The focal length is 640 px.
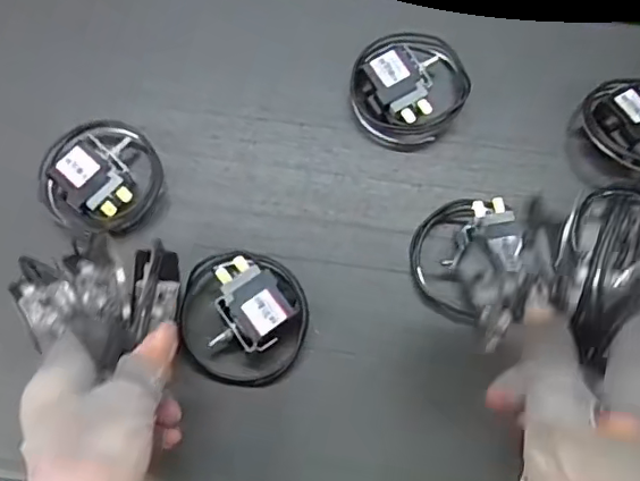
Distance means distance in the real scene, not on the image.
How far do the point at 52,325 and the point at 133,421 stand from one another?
0.078 m

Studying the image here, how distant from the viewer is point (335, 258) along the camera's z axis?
44.9cm

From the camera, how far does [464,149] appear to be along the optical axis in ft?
1.561

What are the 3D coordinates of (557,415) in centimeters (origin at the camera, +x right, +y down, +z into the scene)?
(10.2, 7.5, 27.3)

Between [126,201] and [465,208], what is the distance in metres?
0.233

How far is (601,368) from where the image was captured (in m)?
0.282

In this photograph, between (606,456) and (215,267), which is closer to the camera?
(606,456)

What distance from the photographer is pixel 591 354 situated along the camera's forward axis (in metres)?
0.288

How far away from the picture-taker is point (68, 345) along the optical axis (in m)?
0.337

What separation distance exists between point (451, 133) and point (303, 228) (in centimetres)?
13.4

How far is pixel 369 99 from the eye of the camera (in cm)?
46.5

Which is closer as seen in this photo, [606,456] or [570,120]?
[606,456]

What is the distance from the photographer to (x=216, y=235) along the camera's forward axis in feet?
1.483

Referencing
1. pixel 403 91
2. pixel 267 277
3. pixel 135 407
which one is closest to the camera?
pixel 135 407

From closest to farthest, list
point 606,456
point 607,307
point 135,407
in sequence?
point 606,456 < point 607,307 < point 135,407

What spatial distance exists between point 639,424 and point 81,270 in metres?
0.293

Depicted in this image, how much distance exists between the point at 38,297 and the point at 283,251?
163 millimetres

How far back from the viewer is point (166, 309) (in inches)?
14.78

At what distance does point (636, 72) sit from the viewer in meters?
0.484

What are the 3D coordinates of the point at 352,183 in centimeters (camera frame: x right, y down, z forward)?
(2.4, -4.2, 46.4)

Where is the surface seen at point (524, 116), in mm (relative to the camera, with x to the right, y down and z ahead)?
(155, -94, 483)

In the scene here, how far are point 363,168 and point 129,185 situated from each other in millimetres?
167
